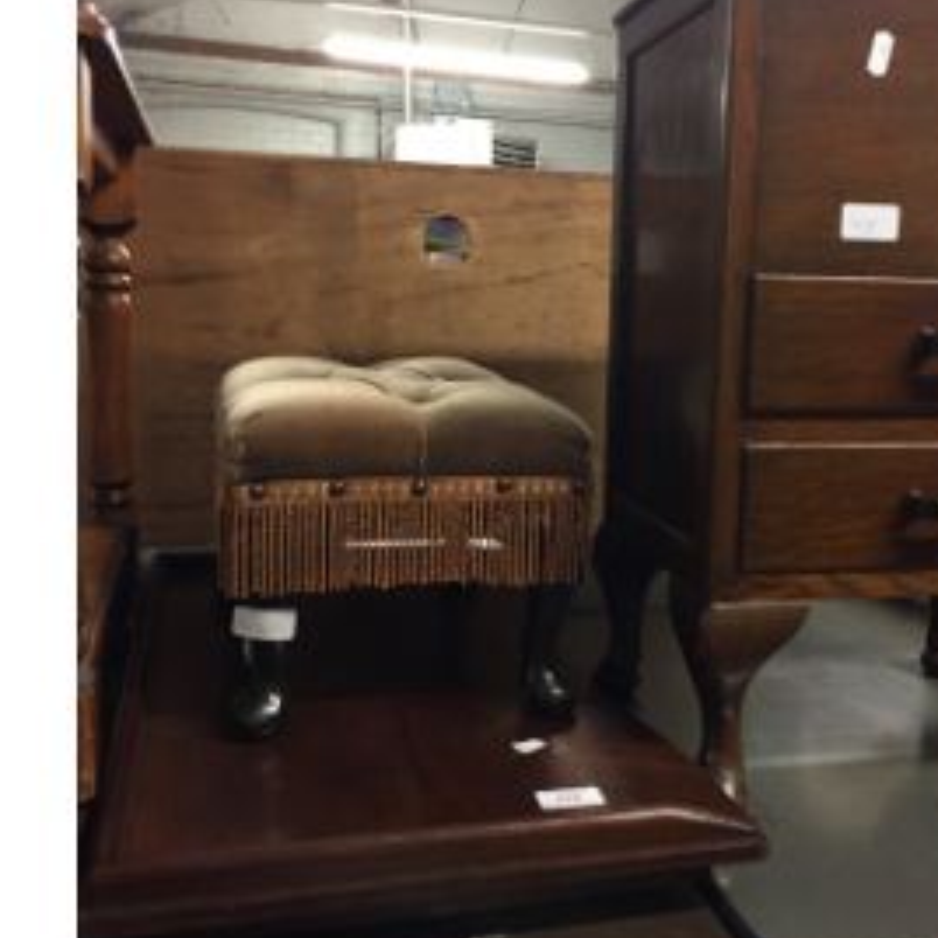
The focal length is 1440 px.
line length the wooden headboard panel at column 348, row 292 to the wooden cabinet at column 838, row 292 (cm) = 75.3
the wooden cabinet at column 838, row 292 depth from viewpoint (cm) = 105.1
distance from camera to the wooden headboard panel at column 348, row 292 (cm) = 165.0
